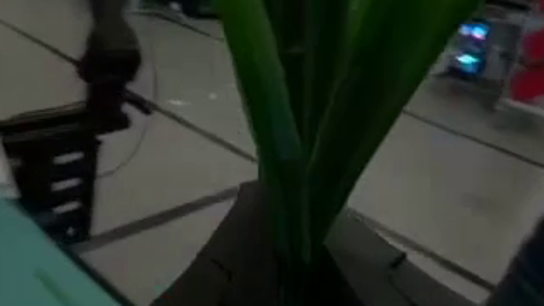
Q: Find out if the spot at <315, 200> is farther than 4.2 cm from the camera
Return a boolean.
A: True
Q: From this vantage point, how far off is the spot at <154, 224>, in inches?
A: Estimated at 88.8 in.
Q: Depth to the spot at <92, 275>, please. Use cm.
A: Depth: 57.5 cm.
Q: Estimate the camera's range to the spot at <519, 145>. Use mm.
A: About 4068 mm.
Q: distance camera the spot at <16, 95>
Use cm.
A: About 310.7 cm from the camera.
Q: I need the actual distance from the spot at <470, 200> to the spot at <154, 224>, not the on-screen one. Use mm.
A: Around 1754 mm, point to point.
